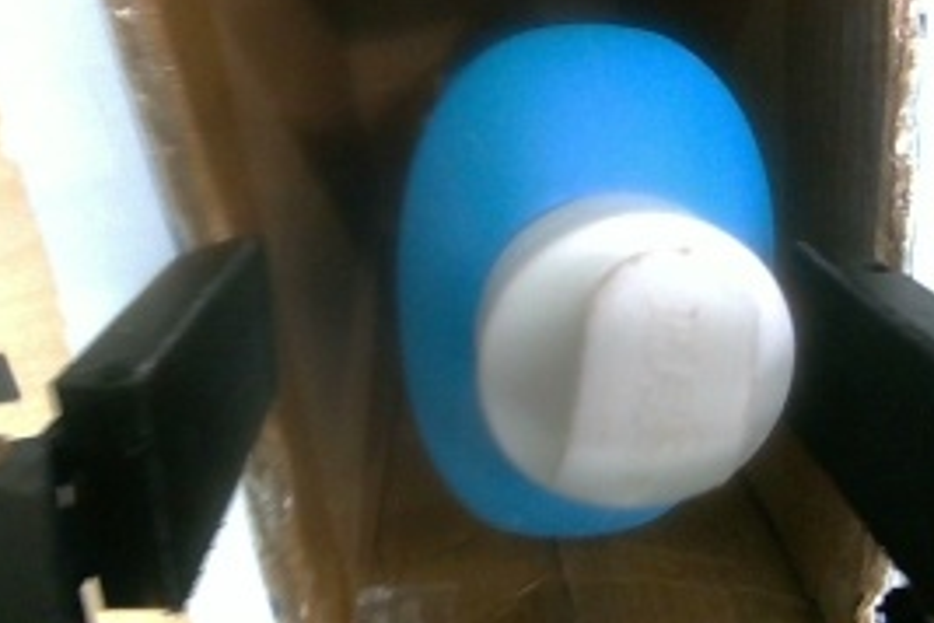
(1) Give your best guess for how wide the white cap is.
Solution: 3.0 cm
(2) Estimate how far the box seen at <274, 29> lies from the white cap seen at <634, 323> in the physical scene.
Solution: 11.5 cm
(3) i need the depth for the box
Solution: 15.5 cm
